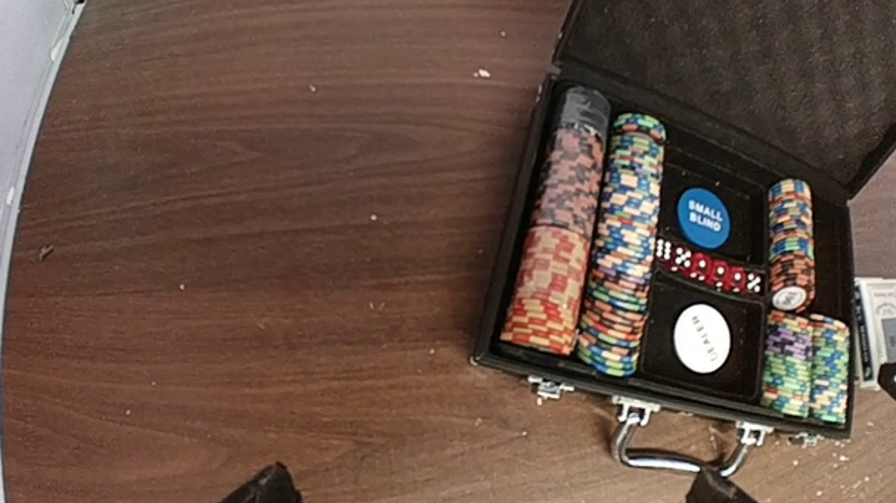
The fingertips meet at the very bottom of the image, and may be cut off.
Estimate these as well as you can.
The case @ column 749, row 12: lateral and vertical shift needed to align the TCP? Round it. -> Right 7 inches, then up 5 inches
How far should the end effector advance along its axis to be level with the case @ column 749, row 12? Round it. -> 10 inches
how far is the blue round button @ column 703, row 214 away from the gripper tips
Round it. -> 12 inches
